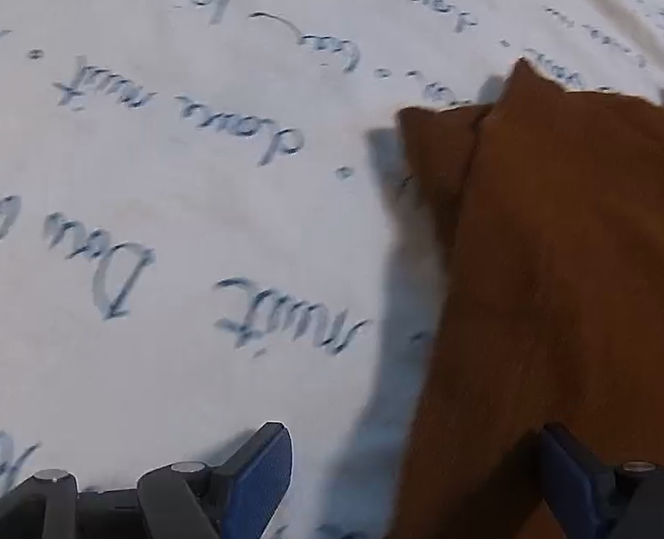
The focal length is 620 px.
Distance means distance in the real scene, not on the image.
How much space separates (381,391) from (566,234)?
82 mm

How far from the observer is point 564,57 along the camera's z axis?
1.070ft

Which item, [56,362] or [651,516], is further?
[56,362]

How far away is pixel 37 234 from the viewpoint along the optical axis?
175 mm

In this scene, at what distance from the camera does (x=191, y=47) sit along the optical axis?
0.778 feet

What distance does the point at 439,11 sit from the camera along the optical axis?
30.5cm

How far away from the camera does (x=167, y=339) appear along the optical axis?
0.171 meters

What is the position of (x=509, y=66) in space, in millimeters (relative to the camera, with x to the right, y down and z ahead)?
(89, -106, 302)

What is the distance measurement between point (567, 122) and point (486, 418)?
0.177m

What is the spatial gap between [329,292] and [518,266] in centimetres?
5.9

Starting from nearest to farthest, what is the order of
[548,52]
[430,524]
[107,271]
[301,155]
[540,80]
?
[430,524] → [107,271] → [301,155] → [540,80] → [548,52]

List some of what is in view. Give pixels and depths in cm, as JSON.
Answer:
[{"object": "small brown knit sweater", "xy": [656, 300], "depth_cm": 20.2}]

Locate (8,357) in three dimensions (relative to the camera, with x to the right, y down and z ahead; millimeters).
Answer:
(-89, 23, 154)

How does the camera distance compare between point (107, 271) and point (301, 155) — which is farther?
point (301, 155)

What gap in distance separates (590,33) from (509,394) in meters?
0.295

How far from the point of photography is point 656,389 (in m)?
0.178

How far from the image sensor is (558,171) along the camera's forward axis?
0.239 m

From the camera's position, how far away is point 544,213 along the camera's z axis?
201mm
